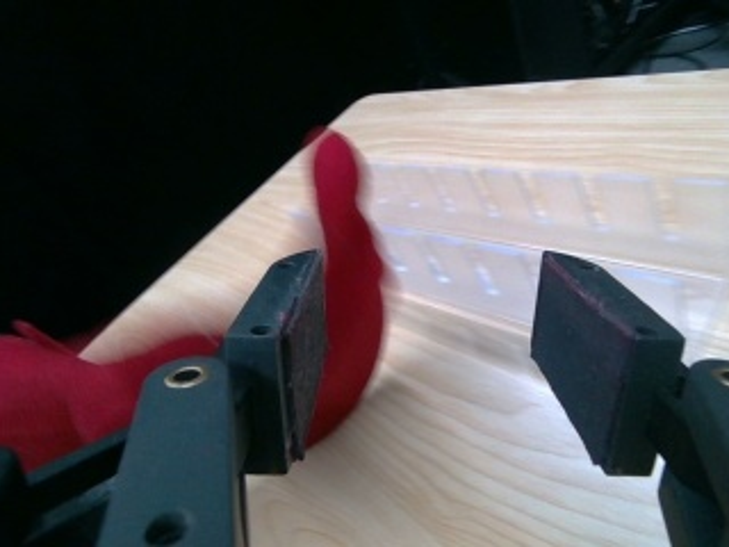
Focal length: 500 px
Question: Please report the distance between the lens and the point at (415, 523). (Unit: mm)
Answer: 245 millimetres, roughly.

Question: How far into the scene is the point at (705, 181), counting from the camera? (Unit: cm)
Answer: It's 23 centimetres away.

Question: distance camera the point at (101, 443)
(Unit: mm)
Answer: Close to 72 millimetres.

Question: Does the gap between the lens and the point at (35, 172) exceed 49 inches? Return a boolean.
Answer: false

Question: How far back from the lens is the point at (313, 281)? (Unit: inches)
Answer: 4 inches or so.

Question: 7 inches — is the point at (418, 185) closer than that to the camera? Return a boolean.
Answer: false

